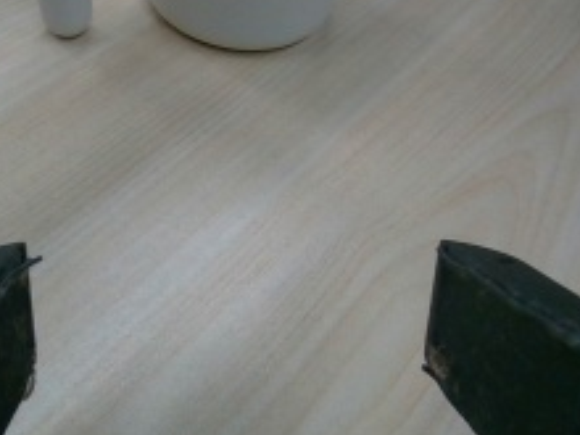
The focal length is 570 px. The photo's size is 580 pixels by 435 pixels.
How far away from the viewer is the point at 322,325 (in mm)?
146

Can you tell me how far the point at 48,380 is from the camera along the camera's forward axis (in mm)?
121

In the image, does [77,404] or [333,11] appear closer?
[77,404]

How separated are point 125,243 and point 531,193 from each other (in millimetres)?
124

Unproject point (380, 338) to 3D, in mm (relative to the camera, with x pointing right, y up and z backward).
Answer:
(22, -30, -148)

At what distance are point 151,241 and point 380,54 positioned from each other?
11.6cm

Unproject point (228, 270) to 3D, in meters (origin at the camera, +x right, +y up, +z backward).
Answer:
(-0.017, -0.014, -0.149)

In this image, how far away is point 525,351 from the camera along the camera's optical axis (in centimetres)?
8.1

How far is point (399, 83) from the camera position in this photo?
0.686ft

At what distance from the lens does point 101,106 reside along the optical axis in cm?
17.3

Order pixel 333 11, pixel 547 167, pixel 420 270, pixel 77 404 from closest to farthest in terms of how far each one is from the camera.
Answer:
pixel 77 404, pixel 420 270, pixel 547 167, pixel 333 11

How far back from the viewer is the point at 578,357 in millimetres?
72

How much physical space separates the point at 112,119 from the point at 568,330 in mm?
138

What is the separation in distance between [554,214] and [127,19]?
15.4 cm

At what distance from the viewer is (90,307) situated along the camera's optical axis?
13.4 cm

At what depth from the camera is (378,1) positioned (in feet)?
0.78

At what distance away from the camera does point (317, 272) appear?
0.15 m

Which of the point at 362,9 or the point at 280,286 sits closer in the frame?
the point at 280,286

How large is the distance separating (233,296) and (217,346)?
14 millimetres

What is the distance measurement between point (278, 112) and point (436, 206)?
0.06 meters

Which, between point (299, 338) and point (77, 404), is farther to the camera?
point (299, 338)

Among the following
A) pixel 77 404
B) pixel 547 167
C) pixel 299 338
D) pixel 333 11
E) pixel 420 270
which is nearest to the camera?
pixel 77 404

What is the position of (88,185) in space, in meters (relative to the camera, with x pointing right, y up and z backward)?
(-0.057, 0.009, -0.155)
